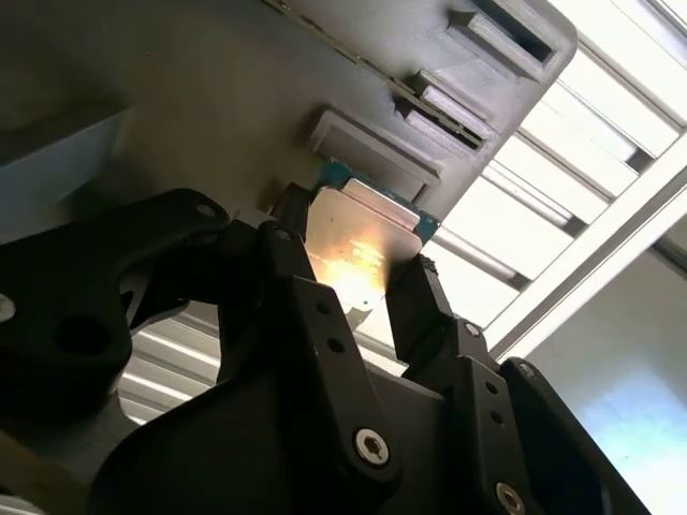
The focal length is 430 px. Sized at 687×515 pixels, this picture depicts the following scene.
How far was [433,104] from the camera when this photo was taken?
0.153 meters

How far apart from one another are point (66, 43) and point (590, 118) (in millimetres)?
218

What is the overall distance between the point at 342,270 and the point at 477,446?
0.267 ft

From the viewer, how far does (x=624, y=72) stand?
0.579 ft

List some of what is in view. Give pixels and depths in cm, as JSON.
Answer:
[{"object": "cpu", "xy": [360, 237], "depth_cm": 14.3}]

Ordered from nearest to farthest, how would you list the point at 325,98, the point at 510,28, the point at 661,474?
1. the point at 510,28
2. the point at 325,98
3. the point at 661,474

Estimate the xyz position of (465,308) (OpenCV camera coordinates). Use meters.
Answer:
(0.069, 0.029, 0.239)

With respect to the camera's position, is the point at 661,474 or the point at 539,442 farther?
the point at 661,474

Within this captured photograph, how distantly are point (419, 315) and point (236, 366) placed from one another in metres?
0.065

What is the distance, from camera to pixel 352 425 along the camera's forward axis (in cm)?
6.3

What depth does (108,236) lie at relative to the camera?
0.082 meters

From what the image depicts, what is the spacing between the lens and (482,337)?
4.71 inches

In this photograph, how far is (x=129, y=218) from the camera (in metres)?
0.090

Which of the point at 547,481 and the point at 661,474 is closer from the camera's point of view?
the point at 547,481

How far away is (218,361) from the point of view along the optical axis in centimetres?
25.8

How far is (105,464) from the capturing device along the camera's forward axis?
0.055 meters

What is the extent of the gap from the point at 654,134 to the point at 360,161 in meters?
0.135

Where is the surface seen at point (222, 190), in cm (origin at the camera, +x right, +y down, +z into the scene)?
(-5.4, -3.0, 19.2)
